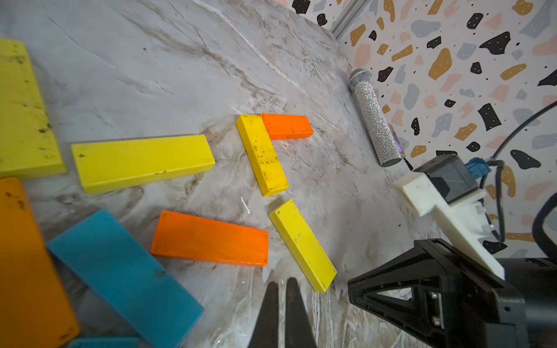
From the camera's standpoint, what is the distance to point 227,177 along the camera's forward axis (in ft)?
0.644

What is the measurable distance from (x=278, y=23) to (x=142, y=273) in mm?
468

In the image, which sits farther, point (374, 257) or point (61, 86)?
point (374, 257)

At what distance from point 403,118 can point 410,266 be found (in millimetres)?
497

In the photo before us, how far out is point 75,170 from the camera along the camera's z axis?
0.436ft

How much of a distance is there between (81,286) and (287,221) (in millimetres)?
153

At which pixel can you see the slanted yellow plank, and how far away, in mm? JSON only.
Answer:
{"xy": [302, 245], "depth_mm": 197}

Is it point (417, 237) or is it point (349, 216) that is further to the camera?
point (417, 237)

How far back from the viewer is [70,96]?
0.148 meters

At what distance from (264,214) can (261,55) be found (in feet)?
0.838

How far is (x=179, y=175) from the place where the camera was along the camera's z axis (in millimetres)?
166

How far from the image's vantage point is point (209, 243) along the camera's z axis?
151mm

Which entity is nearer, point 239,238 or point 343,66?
point 239,238

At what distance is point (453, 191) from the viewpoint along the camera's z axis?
15.0cm

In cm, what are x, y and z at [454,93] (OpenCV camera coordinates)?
(42.3, -19.3, 46.1)

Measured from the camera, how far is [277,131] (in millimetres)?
245

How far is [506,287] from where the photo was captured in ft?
0.403

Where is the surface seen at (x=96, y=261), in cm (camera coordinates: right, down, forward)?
(-10.1, 4.3, 11.1)
